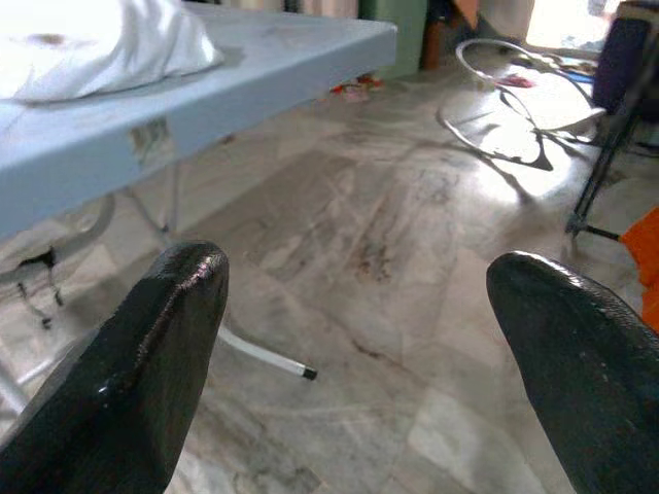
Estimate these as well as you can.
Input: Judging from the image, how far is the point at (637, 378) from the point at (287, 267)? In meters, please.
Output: About 1.194 m apart.
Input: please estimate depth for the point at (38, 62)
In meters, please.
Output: Maybe 0.307 m.
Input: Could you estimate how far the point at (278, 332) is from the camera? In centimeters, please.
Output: I'd estimate 104.7 cm.
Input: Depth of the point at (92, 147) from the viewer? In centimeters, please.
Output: Somewhere near 28.2 cm.
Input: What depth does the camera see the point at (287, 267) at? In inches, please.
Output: Around 48.9 in.
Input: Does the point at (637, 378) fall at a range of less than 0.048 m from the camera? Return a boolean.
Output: false
